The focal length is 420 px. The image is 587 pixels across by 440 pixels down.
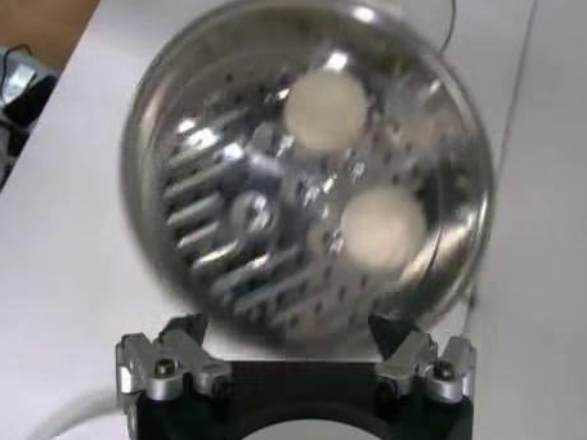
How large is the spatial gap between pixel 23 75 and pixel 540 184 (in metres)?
1.18

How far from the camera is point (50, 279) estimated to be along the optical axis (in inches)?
18.54

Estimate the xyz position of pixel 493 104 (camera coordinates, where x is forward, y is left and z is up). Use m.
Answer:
(0.629, -0.291, 0.168)

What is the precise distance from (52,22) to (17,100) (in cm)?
45.3

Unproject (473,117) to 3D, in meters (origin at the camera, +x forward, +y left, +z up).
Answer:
(0.356, -0.147, 0.084)

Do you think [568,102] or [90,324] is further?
[568,102]

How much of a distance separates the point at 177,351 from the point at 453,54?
62.6 centimetres

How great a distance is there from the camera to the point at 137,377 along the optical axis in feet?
0.49

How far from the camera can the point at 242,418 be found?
5.18 inches

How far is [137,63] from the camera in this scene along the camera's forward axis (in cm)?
54.3

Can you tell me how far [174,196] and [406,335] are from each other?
0.25 meters

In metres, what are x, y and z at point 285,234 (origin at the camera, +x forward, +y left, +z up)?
(0.387, 0.008, -0.014)

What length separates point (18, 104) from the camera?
0.99m

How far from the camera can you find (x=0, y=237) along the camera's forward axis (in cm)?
47.0

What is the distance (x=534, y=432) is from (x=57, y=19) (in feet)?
5.17

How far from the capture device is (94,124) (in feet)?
1.70

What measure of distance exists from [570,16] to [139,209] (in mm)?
745

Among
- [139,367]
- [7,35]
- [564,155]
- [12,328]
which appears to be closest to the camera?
[139,367]

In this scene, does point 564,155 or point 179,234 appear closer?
point 179,234

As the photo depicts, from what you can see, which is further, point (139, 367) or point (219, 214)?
point (219, 214)

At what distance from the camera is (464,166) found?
1.203 feet

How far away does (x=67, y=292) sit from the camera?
0.47 m

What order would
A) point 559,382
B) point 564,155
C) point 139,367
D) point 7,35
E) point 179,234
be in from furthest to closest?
1. point 7,35
2. point 564,155
3. point 559,382
4. point 179,234
5. point 139,367
